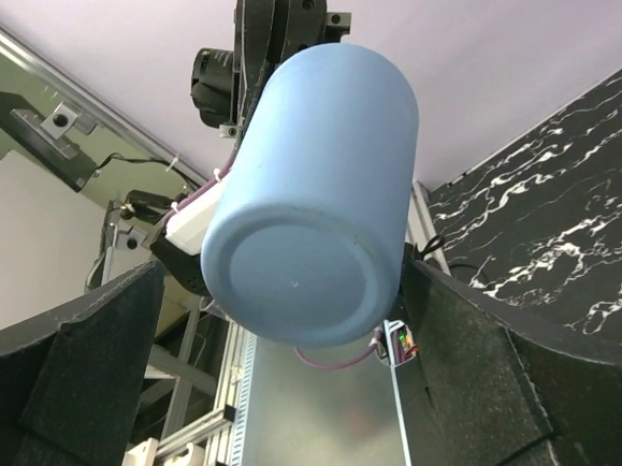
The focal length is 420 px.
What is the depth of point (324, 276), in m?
0.120
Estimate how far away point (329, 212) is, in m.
0.111
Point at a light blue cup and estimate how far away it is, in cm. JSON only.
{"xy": [301, 259], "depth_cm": 11.9}
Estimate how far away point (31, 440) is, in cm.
7.2
